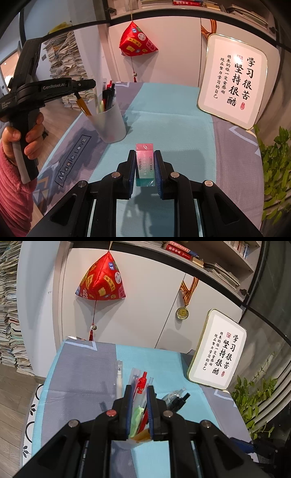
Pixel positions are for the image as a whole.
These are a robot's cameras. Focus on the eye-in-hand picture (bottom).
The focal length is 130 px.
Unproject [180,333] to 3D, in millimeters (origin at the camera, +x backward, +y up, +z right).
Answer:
(-681, 145, 198)

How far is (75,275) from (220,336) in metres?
0.602

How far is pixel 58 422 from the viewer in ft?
0.560

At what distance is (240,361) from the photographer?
723mm

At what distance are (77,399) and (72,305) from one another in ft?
1.471

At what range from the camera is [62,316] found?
48.0 cm

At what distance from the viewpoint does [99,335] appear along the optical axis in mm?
598

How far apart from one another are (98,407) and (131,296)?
45.9cm

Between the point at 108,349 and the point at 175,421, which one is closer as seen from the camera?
the point at 175,421

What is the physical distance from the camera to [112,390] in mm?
272

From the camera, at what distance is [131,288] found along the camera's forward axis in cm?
47.0

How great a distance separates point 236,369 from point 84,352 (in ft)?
3.162

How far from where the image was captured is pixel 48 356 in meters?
0.542

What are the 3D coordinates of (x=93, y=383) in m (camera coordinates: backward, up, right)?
(-0.267, -0.055, -0.120)

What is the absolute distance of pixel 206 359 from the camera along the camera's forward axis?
36.3 centimetres

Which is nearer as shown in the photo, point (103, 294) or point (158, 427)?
point (158, 427)

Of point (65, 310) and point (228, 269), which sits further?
point (228, 269)

